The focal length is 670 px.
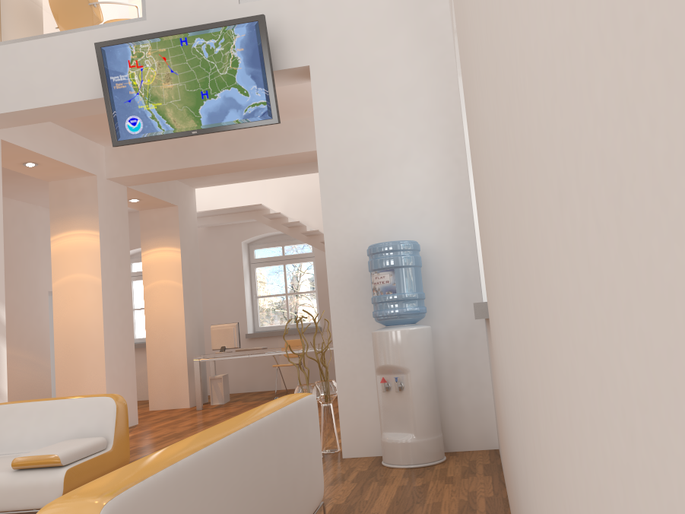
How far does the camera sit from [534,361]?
0.85m

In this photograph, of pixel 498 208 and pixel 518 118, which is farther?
pixel 498 208

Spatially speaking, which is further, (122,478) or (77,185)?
(77,185)

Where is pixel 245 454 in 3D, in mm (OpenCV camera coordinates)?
(-295, 598, 2061)

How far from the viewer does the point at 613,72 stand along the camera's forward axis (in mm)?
284

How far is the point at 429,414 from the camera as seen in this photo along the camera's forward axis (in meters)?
4.45

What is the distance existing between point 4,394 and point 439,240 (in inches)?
163

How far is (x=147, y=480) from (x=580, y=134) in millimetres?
1315

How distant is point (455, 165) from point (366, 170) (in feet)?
2.19

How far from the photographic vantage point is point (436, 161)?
499 centimetres

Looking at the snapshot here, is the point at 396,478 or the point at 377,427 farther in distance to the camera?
the point at 377,427

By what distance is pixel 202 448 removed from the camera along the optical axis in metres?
1.76

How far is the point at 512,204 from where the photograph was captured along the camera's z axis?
932mm

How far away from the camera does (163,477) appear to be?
1512 millimetres

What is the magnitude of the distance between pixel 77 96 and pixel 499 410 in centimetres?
429

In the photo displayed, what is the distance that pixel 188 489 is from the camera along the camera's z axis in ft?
5.34

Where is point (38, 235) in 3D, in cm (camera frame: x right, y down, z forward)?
(-497, -36, 1112)

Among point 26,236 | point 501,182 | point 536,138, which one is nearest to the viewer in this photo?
point 536,138

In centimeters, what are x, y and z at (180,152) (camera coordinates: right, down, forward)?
(-193, -125, 806)

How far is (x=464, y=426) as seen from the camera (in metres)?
4.78

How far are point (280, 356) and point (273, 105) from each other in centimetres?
712

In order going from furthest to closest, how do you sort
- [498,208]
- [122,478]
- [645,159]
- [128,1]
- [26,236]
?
[26,236], [128,1], [122,478], [498,208], [645,159]

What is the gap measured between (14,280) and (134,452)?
5.50m
